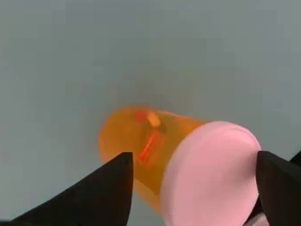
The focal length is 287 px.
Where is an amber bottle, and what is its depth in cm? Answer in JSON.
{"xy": [178, 169], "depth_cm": 9.4}
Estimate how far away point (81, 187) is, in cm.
7.4
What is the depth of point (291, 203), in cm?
7.9
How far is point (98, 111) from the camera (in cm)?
14.7
